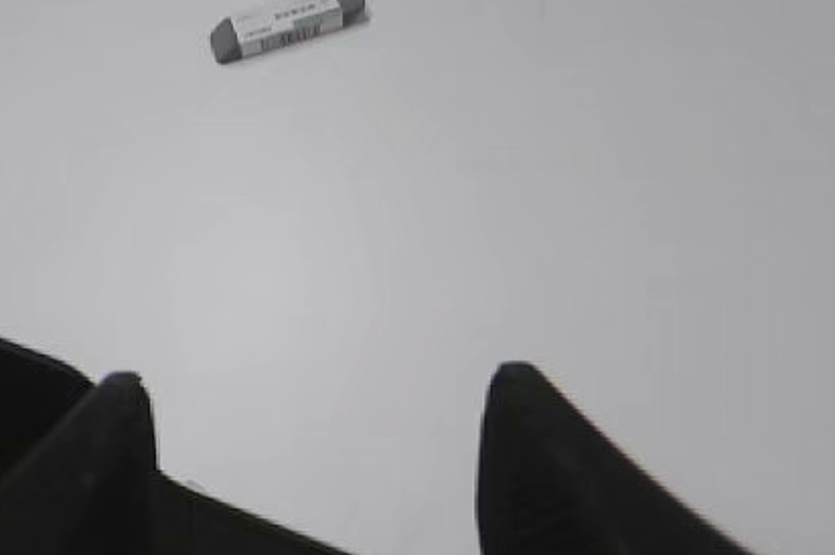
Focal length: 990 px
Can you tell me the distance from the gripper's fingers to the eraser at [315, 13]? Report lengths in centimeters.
30.1 centimeters from the fingertips.
